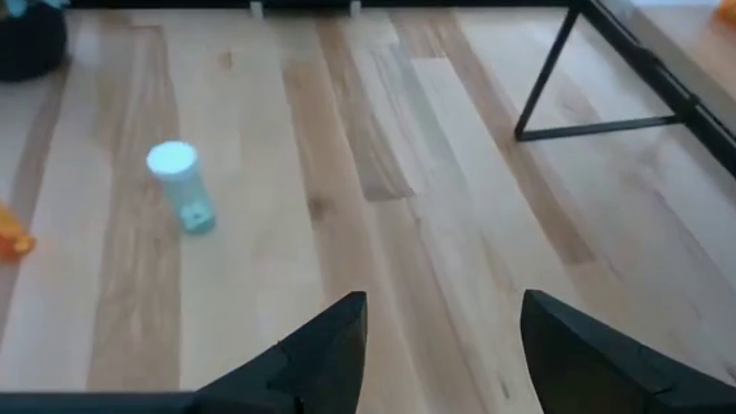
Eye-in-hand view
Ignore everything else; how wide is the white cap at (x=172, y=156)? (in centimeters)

2.8 centimeters

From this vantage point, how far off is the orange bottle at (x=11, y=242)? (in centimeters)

25.2 centimeters

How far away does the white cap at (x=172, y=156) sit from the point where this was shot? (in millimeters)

244 millimeters

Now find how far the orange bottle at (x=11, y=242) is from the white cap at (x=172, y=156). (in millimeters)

114 millimeters

